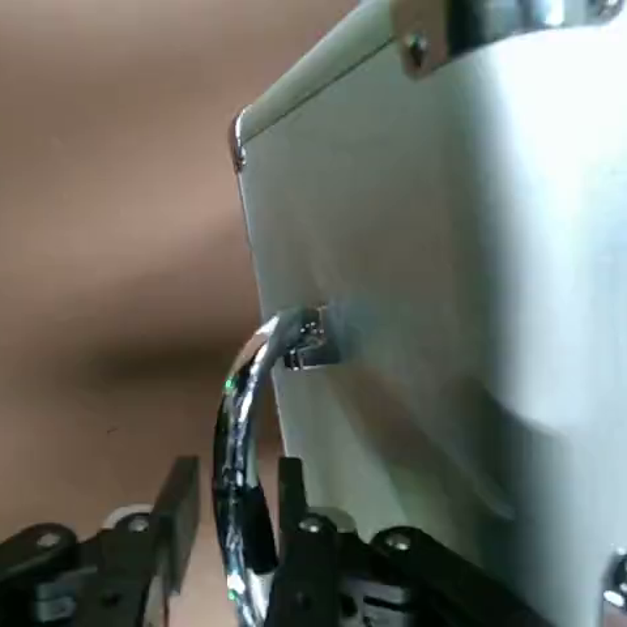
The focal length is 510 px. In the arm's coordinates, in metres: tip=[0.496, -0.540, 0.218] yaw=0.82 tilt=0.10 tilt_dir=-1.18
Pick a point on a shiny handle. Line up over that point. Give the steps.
Shiny handle: pixel (233, 446)
Going straight down, the gripper lands at: (239, 485)
Error right in the image ≈ -0.001 m
Error up in the image ≈ 0.017 m
Image right, in the arm's axes = (cos(yaw), sin(yaw)) = (cos(0.82), sin(0.82)) = (0.682, 0.731)
Image up, in the arm's axes = (-sin(yaw), cos(yaw)) = (-0.731, 0.682)
Move = error right · image right + error up · image up = -0.001 · (0.682, 0.731) + 0.017 · (-0.731, 0.682) = (-0.013, 0.011) m
New position = tip + move = (0.496, -0.540) + (-0.013, 0.011) = (0.483, -0.529) m
Distance to move = √((-0.013)² + 0.011²) = 0.017 m
Lined up already (within 0.02 m)? 0.017 < 0.02, so yes
